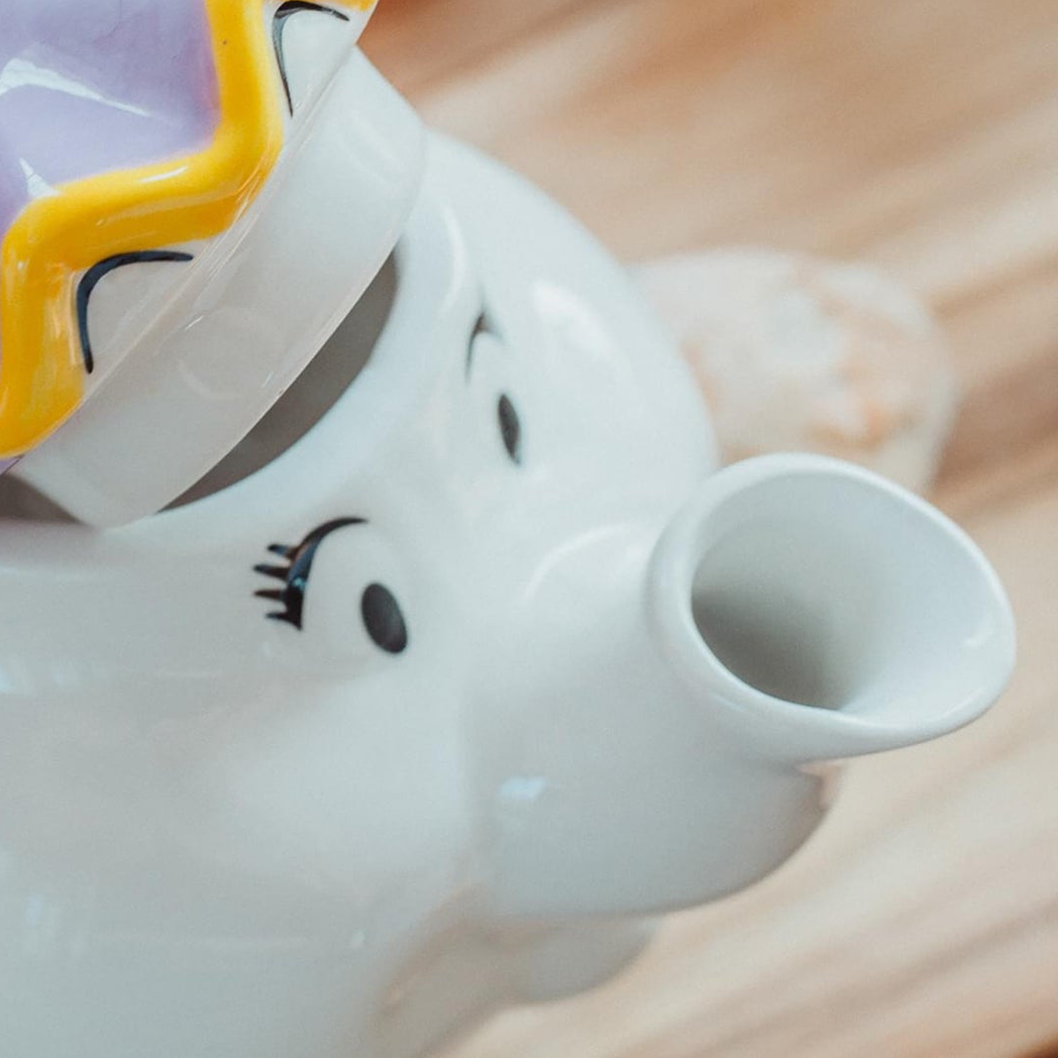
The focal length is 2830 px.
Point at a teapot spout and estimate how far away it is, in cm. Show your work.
Pixel: (825, 612)
Edge pixels: (654, 552), (1006, 674)
Apparent size = sqrt((1006 - 654)^2 + (674 - 552)^2) = 373 px
True size: about 4.1 cm
Depth = focal length * true size / apparent size = 2830 * 4.1 / 373 = 31.1 cm
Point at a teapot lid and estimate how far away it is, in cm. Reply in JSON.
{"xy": [88, 177], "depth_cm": 27.9}
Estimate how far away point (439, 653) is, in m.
0.324
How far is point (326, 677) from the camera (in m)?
0.322
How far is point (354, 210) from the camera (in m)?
0.300
